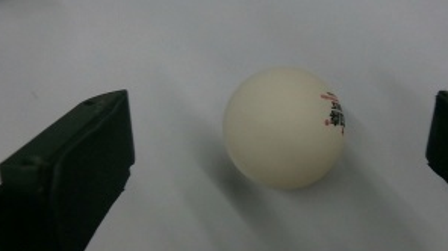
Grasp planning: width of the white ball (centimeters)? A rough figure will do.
4
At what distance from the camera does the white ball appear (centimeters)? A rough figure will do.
9
